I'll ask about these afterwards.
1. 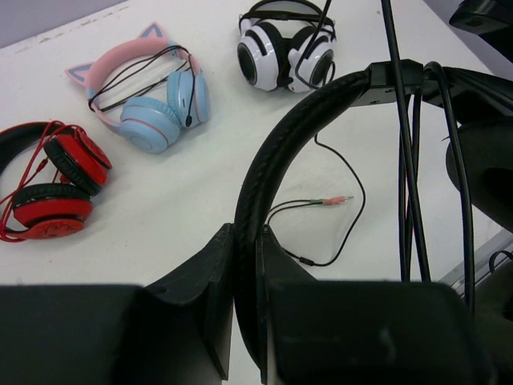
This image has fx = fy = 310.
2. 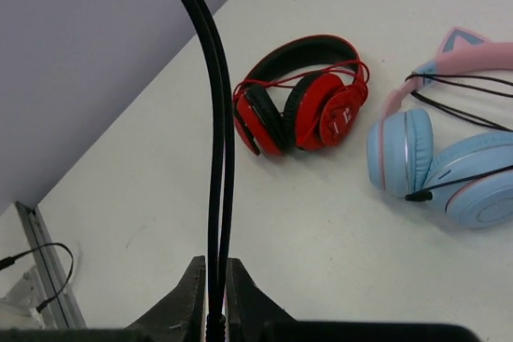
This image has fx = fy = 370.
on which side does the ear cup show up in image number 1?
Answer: left
